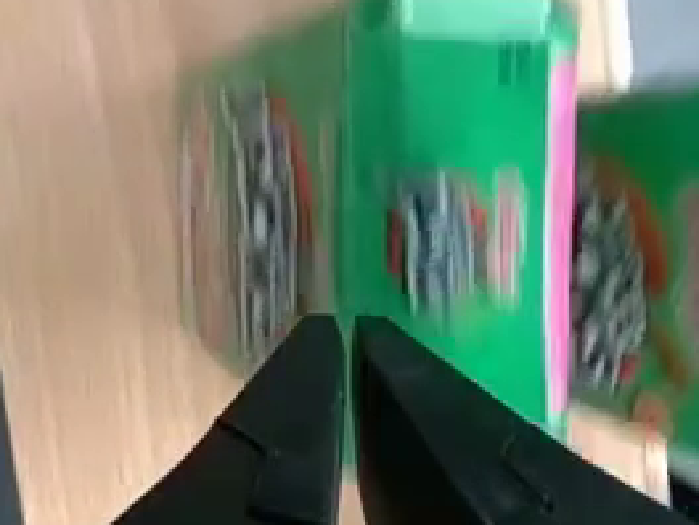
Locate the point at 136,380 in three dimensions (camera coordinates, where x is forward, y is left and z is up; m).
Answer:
(0.237, 0.059, -0.032)

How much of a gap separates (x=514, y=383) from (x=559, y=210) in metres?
0.027

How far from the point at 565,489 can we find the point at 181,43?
193 millimetres

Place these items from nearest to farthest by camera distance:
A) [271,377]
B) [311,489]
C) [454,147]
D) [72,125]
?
[311,489]
[271,377]
[454,147]
[72,125]

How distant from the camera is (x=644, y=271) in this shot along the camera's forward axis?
18.0 centimetres

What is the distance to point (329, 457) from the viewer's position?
7.2 centimetres

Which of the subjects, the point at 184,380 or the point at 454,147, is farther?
the point at 184,380

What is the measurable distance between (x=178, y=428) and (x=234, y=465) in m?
0.180

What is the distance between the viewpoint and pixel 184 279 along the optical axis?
0.236 m

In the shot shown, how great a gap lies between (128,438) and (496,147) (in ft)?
0.503

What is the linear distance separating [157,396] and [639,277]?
131 mm

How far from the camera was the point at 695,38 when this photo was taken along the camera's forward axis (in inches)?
52.12

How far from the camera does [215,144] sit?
202 millimetres

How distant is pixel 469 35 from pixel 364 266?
3.7 cm

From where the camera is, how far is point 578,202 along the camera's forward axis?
19.6 cm

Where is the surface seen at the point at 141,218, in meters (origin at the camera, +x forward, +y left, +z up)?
(0.234, 0.057, 0.012)

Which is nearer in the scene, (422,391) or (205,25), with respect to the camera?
(422,391)

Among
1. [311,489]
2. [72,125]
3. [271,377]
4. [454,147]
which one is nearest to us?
[311,489]

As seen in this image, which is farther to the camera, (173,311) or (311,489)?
(173,311)

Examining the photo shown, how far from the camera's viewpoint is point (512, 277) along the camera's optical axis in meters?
0.129

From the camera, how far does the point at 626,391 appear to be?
0.192 meters

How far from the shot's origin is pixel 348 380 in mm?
96

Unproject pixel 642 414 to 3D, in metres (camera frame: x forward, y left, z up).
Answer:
(0.189, -0.061, -0.032)
